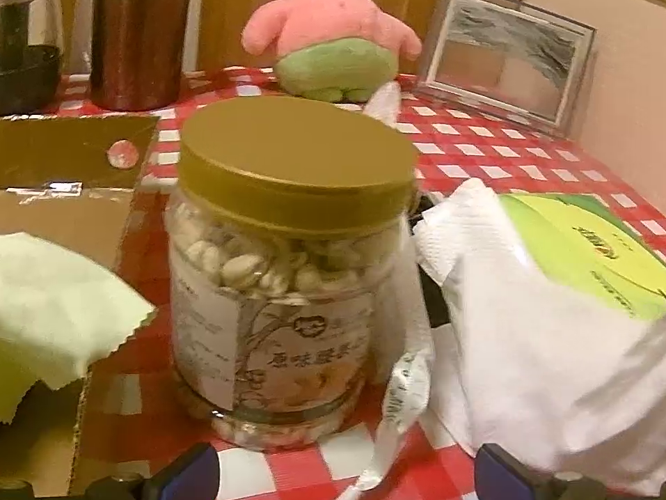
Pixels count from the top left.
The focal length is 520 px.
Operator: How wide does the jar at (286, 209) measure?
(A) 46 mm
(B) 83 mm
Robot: B
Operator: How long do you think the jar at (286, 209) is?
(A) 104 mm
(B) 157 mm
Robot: B
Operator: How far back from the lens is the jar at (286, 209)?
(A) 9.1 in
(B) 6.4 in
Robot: B
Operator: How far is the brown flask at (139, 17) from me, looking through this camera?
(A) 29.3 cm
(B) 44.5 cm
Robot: B
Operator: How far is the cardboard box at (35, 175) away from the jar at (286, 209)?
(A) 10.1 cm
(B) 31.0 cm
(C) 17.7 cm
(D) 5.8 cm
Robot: B
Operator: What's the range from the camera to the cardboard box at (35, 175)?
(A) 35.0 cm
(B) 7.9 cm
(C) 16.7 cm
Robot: A
